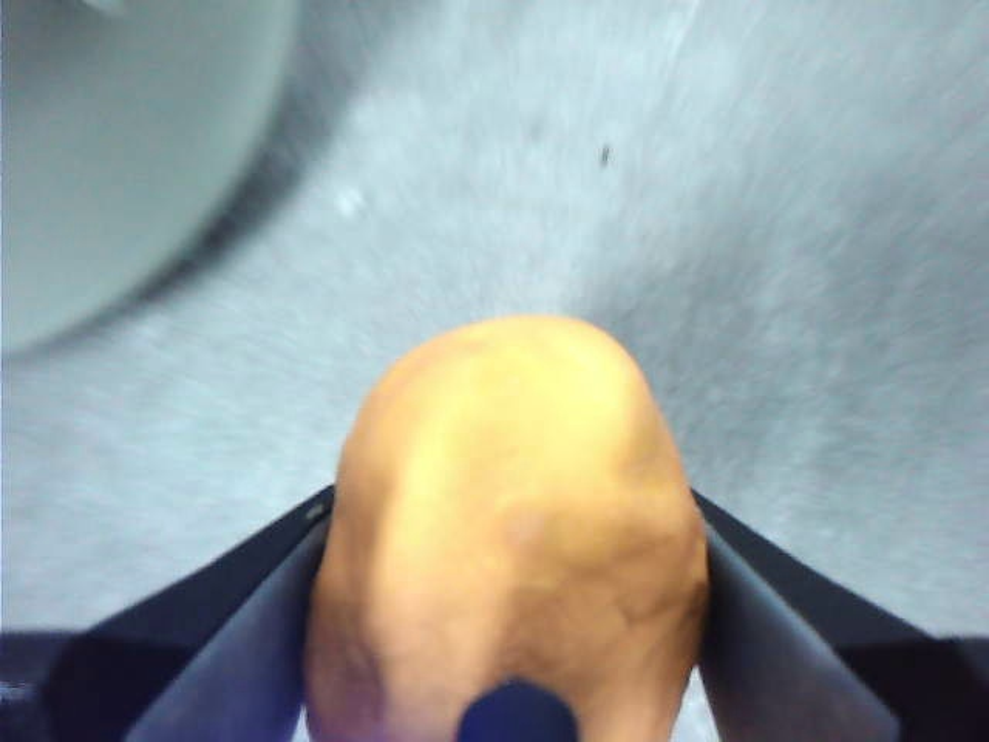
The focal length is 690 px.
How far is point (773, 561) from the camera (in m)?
0.108
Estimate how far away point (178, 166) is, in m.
0.194
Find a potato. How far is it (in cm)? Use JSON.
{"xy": [510, 527], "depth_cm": 8.4}
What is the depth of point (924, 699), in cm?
7.5
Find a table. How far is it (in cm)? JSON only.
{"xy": [771, 234], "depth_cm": 22.6}
